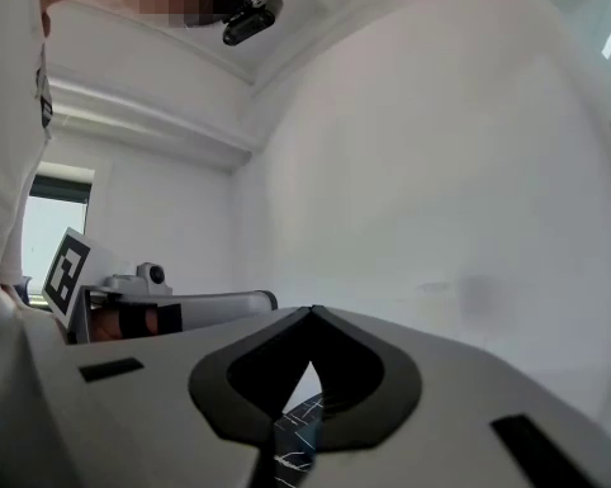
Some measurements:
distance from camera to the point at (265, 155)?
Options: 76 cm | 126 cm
126 cm
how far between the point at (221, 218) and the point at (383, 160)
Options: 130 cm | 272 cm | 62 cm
130 cm
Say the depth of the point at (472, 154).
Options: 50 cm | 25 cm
50 cm
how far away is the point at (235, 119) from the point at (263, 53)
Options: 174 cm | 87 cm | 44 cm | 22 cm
87 cm
